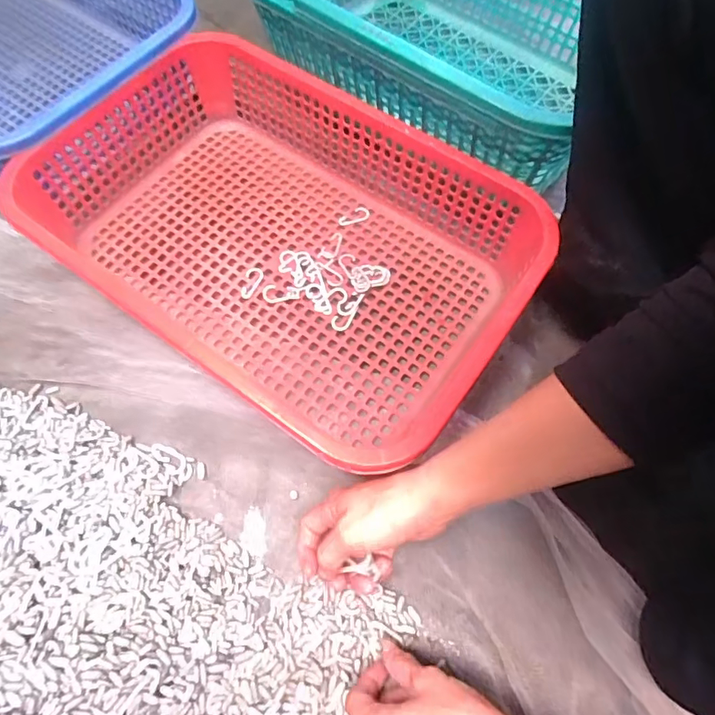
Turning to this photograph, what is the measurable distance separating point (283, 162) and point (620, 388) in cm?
45.8

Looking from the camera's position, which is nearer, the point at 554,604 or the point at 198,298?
the point at 554,604

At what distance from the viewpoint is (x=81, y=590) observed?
1.232 feet

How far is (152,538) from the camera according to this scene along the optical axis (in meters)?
0.416

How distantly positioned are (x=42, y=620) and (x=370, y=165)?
49.1cm

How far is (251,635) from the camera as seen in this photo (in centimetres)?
40.2

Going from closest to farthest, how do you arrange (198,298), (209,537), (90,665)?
(90,665) → (209,537) → (198,298)

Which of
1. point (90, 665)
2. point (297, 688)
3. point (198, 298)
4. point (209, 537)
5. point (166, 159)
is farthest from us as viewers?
point (166, 159)

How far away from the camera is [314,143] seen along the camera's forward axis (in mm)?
559

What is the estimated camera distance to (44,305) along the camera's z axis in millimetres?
492

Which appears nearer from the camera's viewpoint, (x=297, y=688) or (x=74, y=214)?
(x=297, y=688)

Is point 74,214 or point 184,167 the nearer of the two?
point 74,214

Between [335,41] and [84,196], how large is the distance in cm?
30.6

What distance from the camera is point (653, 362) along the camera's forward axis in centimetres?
27.7

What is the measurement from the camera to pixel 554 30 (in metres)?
0.619

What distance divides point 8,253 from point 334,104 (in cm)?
38.9

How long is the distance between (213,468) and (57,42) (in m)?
0.619

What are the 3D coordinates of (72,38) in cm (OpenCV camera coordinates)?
(-38.5, -43.2, 65.7)

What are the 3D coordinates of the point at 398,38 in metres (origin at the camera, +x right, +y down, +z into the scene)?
(0.055, -0.429, 0.659)

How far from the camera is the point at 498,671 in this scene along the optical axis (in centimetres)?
39.2

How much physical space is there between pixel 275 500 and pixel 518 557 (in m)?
0.208

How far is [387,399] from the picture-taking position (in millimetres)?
479

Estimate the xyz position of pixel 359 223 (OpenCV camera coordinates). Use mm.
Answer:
(2, -150, 553)
